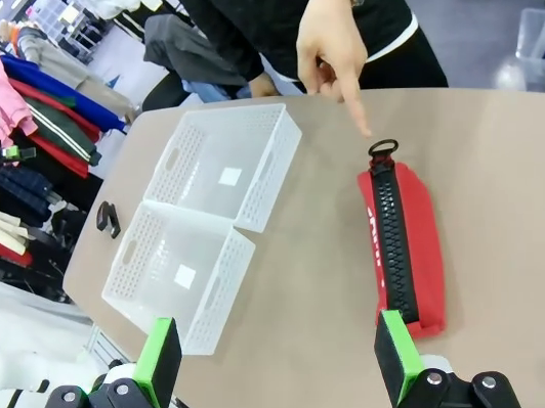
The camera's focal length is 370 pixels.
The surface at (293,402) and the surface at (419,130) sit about 0.42m from each other.
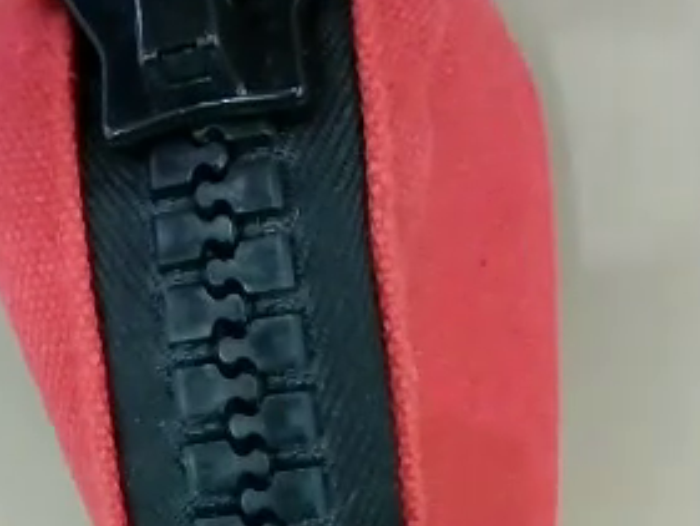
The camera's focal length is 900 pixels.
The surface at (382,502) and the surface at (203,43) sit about 0.05m from each other.
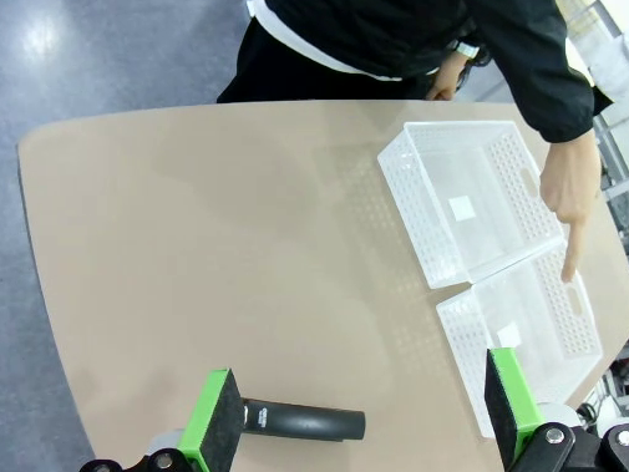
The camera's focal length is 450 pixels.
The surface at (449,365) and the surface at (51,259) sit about 0.47m from each other.
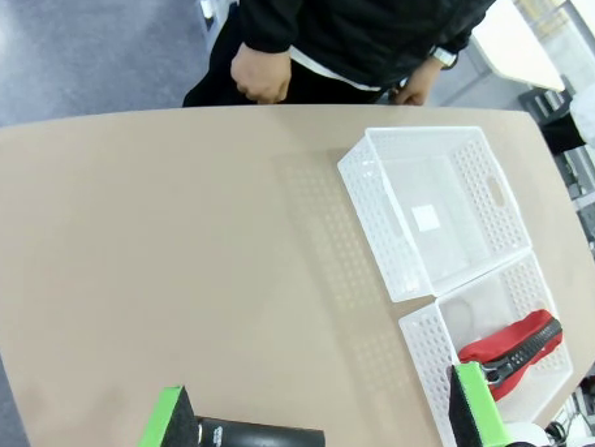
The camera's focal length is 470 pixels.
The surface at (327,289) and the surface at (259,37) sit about 0.33m from each other.
